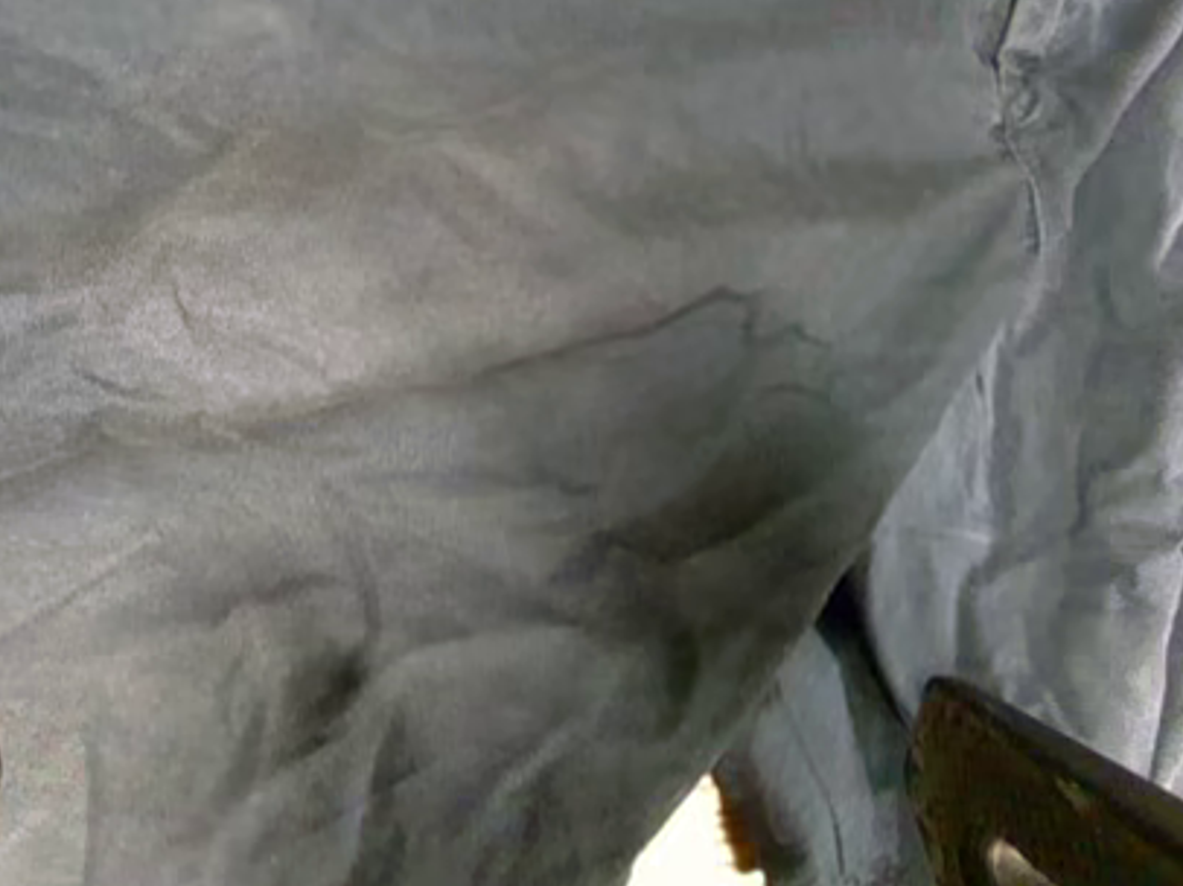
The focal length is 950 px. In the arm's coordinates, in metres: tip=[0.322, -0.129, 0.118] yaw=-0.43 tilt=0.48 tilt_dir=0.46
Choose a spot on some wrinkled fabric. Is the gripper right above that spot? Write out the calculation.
Wrinkled fabric: pixel (292, 298)
Spot straight below the gripper: (279, 488)
Gap right in the picture ≈ 0.004 m
Gap up in the picture ≈ 0.044 m
Picture right, in the arm's axes = (cos(yaw), sin(yaw)) = (cos(-0.43), sin(-0.43)) = (0.909, -0.417)
Picture up, in the arm's axes = (-sin(yaw), cos(yaw)) = (0.417, 0.909)
Move = gap right · picture right + gap up · picture up = 0.004 · (0.909, -0.417) + 0.044 · (0.417, 0.909) = (0.022, 0.038) m
New position = tip + move = (0.322, -0.129) + (0.022, 0.038) = (0.344, -0.091) m
Length of the move = √(0.022² + 0.038²) = 0.044 m
Lined up (within 0.02 m)? 0.044 ≥ 0.02, so no
